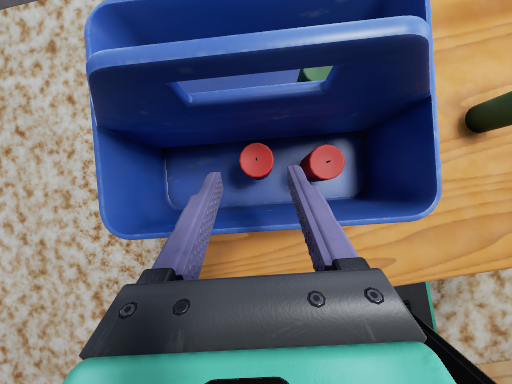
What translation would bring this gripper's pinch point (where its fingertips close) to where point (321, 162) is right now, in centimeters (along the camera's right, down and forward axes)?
(8.2, -2.4, 7.8)

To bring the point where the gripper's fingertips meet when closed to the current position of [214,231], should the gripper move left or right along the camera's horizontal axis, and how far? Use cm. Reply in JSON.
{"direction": "left", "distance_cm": 4.3}

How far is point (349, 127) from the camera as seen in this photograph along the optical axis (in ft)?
0.948

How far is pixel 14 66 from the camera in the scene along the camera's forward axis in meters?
1.131

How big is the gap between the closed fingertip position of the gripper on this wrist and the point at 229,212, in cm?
13.3

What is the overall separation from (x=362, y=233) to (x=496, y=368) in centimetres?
155.0

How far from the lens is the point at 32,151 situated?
113.4 cm

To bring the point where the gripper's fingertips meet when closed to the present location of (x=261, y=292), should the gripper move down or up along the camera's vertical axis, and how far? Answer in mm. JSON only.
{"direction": "down", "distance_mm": 40}

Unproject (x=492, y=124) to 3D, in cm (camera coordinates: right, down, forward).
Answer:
(33.2, -9.5, 28.0)

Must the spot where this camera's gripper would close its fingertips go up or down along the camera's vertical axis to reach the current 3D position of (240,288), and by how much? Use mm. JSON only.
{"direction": "down", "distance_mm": 40}

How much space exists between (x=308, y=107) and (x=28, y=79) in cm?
171.9

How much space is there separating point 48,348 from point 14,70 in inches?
62.97

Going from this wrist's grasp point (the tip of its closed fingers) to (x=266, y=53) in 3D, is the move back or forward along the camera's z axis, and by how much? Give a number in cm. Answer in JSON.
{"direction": "back", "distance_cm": 5.0}

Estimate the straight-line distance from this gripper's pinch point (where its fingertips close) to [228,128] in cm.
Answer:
11.3

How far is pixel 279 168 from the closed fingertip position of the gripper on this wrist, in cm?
16.0

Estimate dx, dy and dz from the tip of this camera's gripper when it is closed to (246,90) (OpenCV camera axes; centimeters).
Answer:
(-0.7, -7.8, 0.9)

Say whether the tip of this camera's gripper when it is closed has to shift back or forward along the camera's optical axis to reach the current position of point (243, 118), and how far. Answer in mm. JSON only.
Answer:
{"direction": "forward", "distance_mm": 53}

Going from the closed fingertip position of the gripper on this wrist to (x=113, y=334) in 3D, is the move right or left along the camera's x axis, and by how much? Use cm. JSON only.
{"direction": "left", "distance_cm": 3.5}

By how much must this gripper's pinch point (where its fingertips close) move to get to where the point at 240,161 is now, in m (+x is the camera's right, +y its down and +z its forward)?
(-0.018, -0.026, 0.080)

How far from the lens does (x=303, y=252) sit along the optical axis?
324 millimetres
